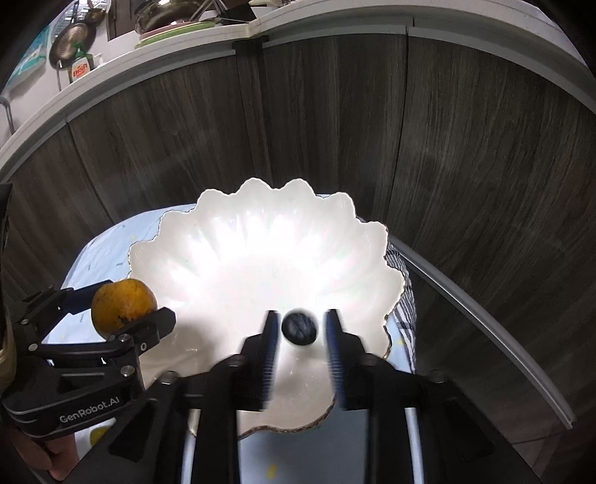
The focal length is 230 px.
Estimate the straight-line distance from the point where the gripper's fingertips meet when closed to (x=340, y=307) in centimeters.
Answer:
9.7

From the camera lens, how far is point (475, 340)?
280 mm

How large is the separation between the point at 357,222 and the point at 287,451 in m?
0.23

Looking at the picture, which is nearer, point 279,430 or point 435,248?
point 279,430

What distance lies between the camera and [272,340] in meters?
0.09

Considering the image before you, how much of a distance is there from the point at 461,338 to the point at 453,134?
1.060ft

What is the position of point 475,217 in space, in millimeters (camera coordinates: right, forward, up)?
(208, 214, 47)

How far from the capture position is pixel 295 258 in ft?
0.89

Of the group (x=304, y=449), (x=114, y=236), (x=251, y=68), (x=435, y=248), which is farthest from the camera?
(x=251, y=68)

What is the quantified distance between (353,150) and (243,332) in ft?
1.01

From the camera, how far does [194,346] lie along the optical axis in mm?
203

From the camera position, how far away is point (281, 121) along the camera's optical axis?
44.9 cm

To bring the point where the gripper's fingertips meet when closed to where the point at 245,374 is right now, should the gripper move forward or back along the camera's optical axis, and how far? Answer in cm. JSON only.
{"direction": "back", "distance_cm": 6.0}

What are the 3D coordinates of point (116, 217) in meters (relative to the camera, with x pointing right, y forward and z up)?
(-0.438, 0.408, 0.091)

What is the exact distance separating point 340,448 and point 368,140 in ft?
1.21

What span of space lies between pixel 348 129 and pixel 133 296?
350 millimetres

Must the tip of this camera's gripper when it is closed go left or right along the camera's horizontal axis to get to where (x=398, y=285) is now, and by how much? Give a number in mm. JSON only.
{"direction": "right", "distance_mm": 74}

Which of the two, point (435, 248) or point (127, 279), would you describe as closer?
point (127, 279)

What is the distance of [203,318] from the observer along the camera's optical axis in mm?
227

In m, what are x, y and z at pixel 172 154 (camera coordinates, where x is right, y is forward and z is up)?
(-0.290, 0.421, 0.229)

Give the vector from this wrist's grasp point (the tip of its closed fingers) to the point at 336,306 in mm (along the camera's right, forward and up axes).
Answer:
(34, 92, -13)

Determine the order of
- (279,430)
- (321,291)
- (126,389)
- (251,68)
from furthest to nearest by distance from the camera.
1. (251,68)
2. (321,291)
3. (279,430)
4. (126,389)

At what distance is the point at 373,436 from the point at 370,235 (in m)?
0.19

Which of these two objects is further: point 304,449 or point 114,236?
point 114,236

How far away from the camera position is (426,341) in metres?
0.39

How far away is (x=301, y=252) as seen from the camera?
27.2 cm

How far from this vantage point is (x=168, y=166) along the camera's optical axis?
0.43 metres
